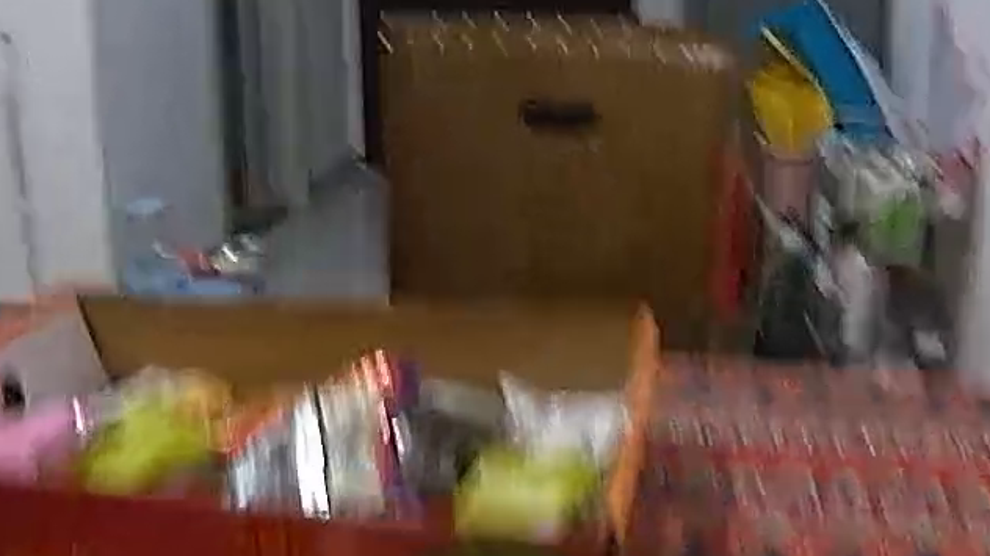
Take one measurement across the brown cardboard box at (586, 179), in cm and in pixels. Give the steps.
Physical span ≈ 37.8 cm
Opposite edges: (385, 168), (728, 188)
Apparent span = √((728 - 385)² + (188 - 168)²) = 344 px
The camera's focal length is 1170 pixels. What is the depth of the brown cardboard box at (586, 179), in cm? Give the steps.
Depth = focal length × physical span / apparent span = 1170 × 37.8 / 344 = 128.6 cm
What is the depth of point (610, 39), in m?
1.22
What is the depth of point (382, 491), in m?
0.47
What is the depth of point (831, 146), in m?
2.07
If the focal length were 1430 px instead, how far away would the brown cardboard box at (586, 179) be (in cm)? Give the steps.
Depth = focal length × physical span / apparent span = 1430 × 37.8 / 344 = 157.1 cm
